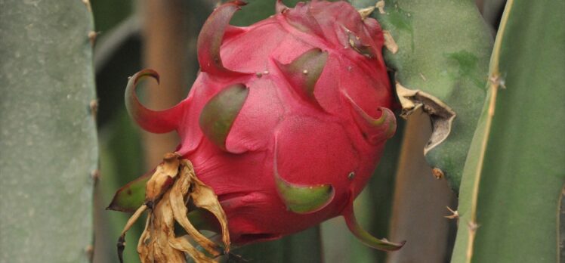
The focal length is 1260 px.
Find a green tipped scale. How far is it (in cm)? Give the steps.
Pixel: (222, 113)
Endpoints: (208, 138), (239, 84)
Size in the image = sqrt((239 - 208)^2 + (138 - 84)^2) = 62 px
Physical size ≈ 2.7 cm
Depth = focal length * physical size / size in the image = 1260 * 2.7 / 62 = 54.9 cm
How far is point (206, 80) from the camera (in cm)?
57.4
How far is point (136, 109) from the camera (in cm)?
58.2
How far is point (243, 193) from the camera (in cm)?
55.9
